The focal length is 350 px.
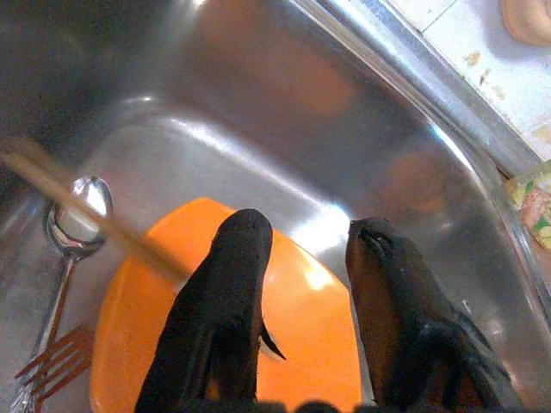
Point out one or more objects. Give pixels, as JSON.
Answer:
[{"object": "fork", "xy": [51, 366]}, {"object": "spoon", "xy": [73, 216]}]

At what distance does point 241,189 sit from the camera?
0.339m

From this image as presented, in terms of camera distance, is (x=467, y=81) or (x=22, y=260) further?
(x=467, y=81)

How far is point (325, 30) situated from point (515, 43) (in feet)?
0.705

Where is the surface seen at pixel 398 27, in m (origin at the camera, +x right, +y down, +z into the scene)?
(0.115, -0.171, 0.331)

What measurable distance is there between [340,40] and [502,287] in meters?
0.238

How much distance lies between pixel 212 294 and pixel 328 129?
27.7 centimetres

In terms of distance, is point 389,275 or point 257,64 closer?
point 389,275

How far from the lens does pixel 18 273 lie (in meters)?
0.201

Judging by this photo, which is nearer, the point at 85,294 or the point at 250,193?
the point at 85,294

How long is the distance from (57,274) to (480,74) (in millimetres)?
428

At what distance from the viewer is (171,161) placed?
0.994ft

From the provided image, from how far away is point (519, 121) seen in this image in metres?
0.405

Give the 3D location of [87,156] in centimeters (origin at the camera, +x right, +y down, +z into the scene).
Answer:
(-14.0, -3.7, 25.5)

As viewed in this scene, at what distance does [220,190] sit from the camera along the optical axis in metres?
0.326

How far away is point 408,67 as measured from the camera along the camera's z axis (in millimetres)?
335

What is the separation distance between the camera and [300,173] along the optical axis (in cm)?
36.0

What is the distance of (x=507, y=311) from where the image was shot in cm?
27.2
